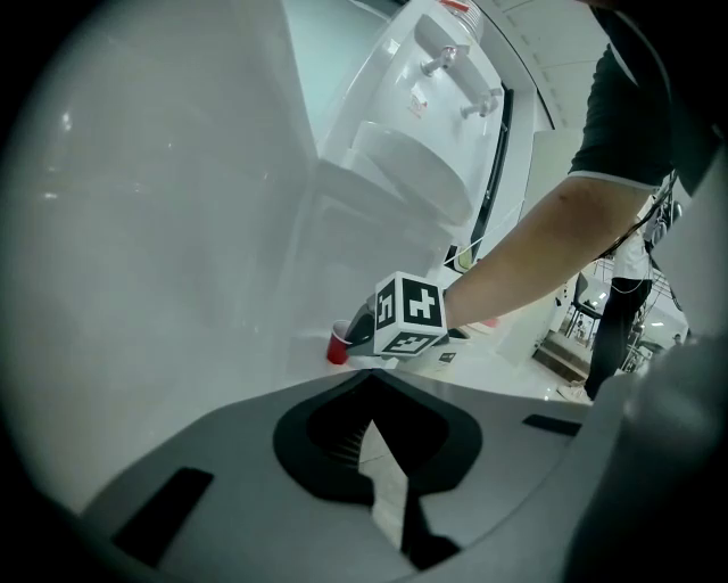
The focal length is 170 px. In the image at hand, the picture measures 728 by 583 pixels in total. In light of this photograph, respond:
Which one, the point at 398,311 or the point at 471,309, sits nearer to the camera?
the point at 398,311

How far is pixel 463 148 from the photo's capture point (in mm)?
228

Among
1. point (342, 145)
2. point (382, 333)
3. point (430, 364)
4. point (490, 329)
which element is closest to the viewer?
point (342, 145)

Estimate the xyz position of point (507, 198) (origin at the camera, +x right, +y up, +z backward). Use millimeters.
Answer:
(1095, 683, -1003)

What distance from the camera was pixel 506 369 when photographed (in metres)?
0.627

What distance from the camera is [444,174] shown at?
15.9 cm

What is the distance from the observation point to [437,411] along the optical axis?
6.1 centimetres

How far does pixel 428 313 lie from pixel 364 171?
0.530ft

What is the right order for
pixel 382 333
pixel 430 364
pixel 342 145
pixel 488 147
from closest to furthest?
pixel 342 145 → pixel 382 333 → pixel 488 147 → pixel 430 364

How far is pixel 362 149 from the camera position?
0.138 m

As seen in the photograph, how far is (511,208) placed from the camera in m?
0.983

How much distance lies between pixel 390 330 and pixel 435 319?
52 mm

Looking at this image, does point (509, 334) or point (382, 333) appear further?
point (509, 334)

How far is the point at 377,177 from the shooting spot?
156 mm

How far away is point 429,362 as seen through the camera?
429mm

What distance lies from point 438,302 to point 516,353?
0.947 meters

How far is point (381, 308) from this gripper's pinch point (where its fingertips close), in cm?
10.8

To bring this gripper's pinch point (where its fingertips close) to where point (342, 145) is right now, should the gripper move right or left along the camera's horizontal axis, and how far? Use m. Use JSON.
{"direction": "left", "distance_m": 0.028}

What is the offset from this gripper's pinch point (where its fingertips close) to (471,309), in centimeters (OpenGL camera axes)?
(14.4, 2.3, -11.1)

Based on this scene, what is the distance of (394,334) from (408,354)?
66 mm

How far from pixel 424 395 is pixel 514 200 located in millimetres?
1567

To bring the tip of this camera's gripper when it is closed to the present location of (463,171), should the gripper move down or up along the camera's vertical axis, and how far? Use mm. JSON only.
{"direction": "up", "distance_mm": 261}

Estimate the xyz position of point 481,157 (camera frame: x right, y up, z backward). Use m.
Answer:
(0.227, 0.254, -0.248)

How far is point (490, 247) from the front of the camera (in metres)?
1.113

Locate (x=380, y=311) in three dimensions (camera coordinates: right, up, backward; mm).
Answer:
(19, -30, -213)

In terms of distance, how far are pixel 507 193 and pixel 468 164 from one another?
1295 mm

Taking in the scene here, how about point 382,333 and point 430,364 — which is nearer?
point 382,333
